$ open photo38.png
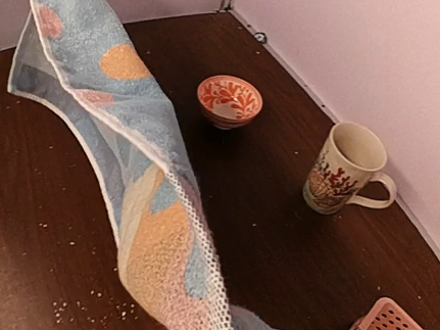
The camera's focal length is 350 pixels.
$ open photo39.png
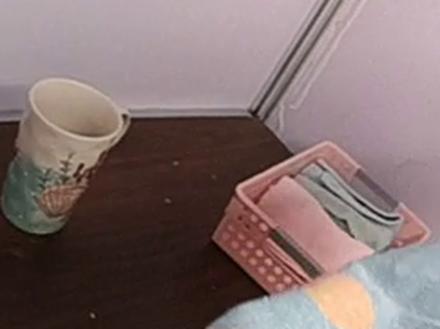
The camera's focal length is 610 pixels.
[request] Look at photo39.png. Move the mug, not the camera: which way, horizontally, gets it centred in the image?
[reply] Right
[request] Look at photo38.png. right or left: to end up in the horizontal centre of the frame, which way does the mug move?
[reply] Left
